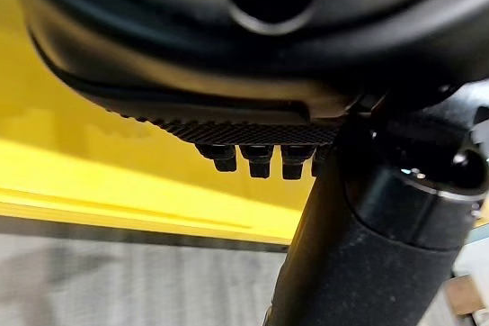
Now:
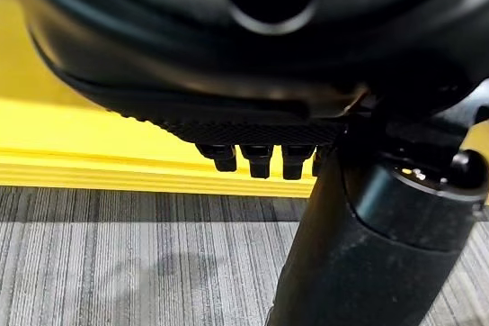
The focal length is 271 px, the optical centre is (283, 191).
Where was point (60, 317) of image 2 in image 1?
out of view
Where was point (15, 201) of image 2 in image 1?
out of view
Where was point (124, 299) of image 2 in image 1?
out of view
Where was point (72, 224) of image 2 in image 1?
out of view
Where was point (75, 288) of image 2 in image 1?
out of view
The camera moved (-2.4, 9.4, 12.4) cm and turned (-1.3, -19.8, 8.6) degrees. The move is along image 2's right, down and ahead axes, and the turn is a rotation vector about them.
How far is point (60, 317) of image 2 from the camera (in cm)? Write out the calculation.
Match in image 1: out of view, so can't triangulate
Depth by eye: about 38.4 cm
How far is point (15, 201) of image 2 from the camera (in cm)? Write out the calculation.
Match in image 1: out of view, so can't triangulate
Depth by eye: about 43.2 cm
